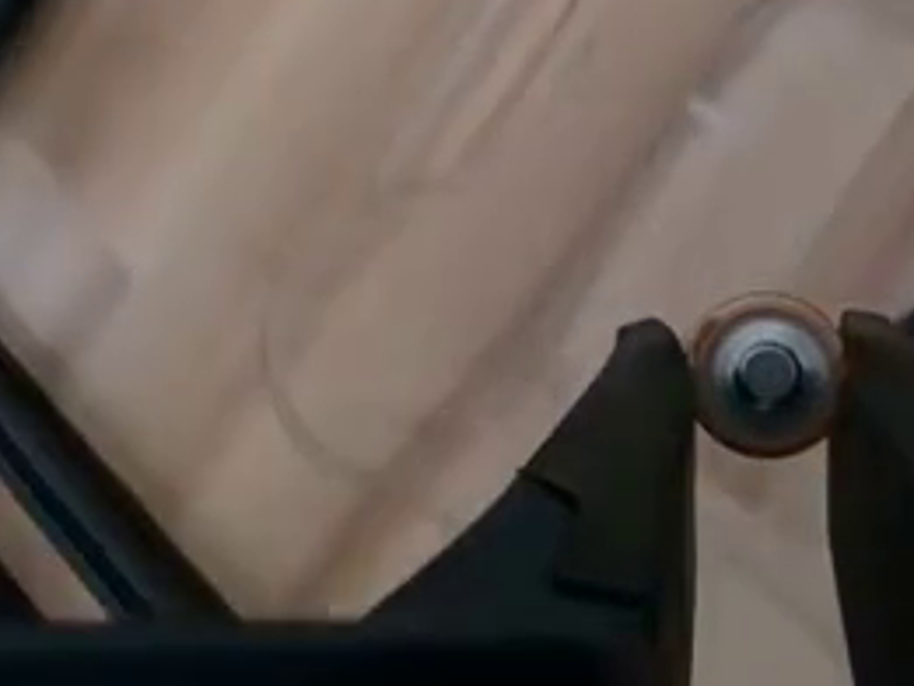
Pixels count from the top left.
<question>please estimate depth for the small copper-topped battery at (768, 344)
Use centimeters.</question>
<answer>The z-distance from the camera to the small copper-topped battery at (768, 344) is 9.4 centimeters.</answer>
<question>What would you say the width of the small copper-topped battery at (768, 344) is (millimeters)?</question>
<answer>The width across the small copper-topped battery at (768, 344) works out to 12 millimeters.</answer>
